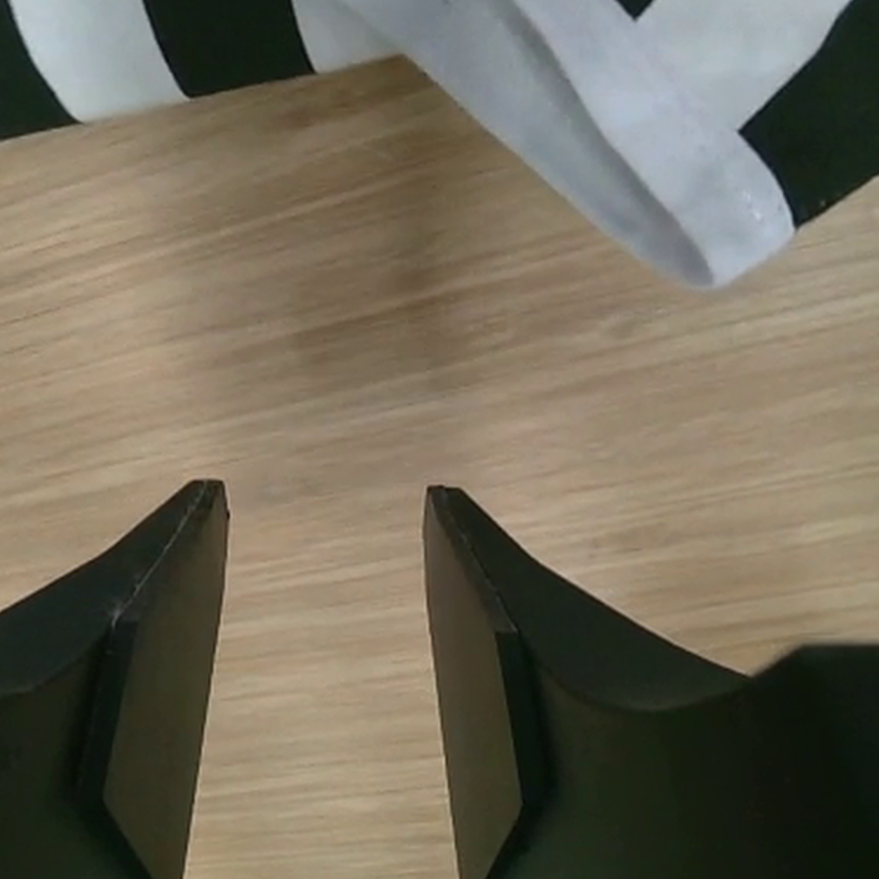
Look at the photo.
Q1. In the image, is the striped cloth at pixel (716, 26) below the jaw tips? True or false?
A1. false

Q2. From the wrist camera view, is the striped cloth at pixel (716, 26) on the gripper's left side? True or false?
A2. false

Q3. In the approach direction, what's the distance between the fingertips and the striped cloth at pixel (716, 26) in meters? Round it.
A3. 0.02 m

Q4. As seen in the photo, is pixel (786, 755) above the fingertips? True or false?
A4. false

